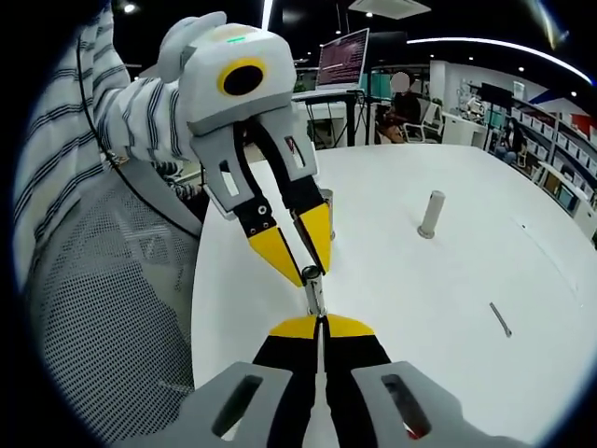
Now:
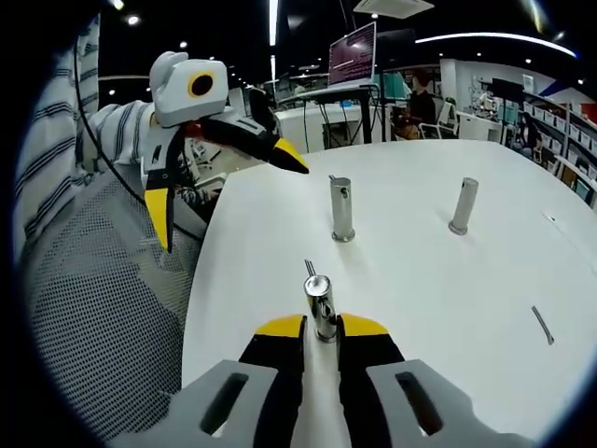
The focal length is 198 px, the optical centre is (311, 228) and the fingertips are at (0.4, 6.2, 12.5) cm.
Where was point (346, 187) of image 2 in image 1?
[329, 198]
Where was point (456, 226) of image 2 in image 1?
[424, 230]
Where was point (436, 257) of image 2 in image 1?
[404, 257]
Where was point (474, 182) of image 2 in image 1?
[442, 195]
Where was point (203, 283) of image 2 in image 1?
[203, 279]
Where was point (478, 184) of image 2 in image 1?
[445, 197]
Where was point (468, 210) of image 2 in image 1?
[435, 218]
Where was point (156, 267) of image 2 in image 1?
[153, 262]
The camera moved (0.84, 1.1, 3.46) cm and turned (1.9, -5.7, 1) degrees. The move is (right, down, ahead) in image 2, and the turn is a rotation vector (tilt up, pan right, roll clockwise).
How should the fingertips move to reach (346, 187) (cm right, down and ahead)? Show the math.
In image 1: (329, 198)
Lens distortion: small
Without the rotation = (329, 198) rotated by (-1.9, 5.7, -1) degrees = (349, 204)
Shift in y = 204 − 187 = 17 px
Pixels from centre = 204 − 228 = -24 px
Depth = (focal length × move down − pixels from centre × move ahead) ÷ shift = (198 × 1.1 − (-24) × 3.46) ÷ 17 = (217.8 − (-83.04)) ÷ 17 = 300.84 ÷ 17 = 17.7 cm
Right of the camera ≈ 3.2 cm
Down from the camera ≈ -3.8 cm
Offset = (right, down, depth) − fingertips = (3.2, -3.8, 17.7) − (0.4, 6.2, 12.5) = (2.8, -10.0, 5.2) cm
Is that point where the fingertips would close? no
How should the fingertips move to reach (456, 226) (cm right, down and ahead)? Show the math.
In image 1: (424, 230)
Lens distortion: too large to triangulate
Depth ≈ 18.6 cm
Right of the camera ≈ 16.8 cm
Down from the camera ≈ -0.3 cm
Offset = (right, down, depth) − fingertips = (16.8, -0.3, 18.6) − (0.4, 6.2, 12.5) = (16.4, -6.5, 6.1) cm
Is that point where the fingertips would close? no
